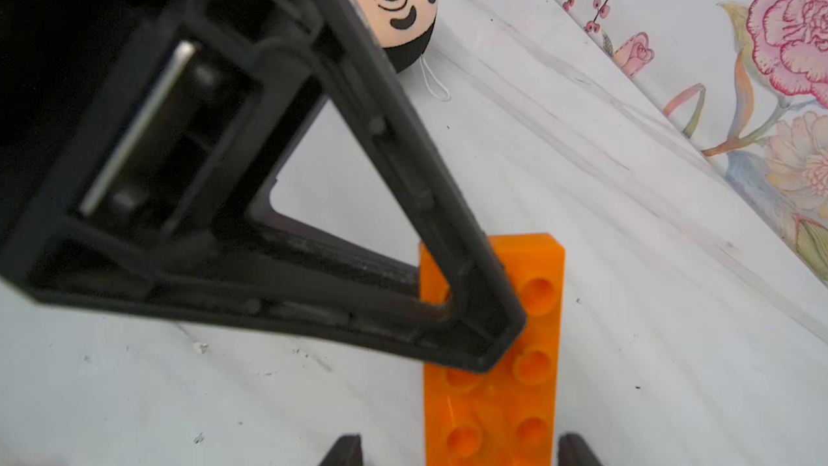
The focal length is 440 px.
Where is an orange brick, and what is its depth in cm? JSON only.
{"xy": [488, 414], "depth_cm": 9.2}
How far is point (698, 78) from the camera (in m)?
0.537
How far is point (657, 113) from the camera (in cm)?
54.1
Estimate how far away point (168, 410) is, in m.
0.221
